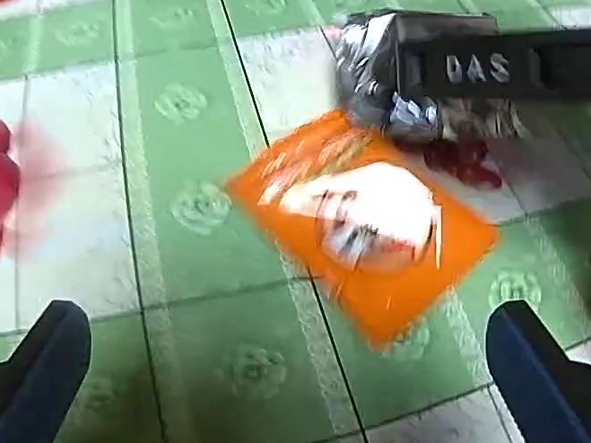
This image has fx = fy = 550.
What's the depth to the orange snack packet at (x=330, y=191)?
a. 314 millimetres
b. 749 millimetres
c. 485 millimetres
d. 203 millimetres
d
Is the orange snack packet at (x=330, y=191) more than 99 millimetres wide, edge to edge?
a. Yes
b. No
b
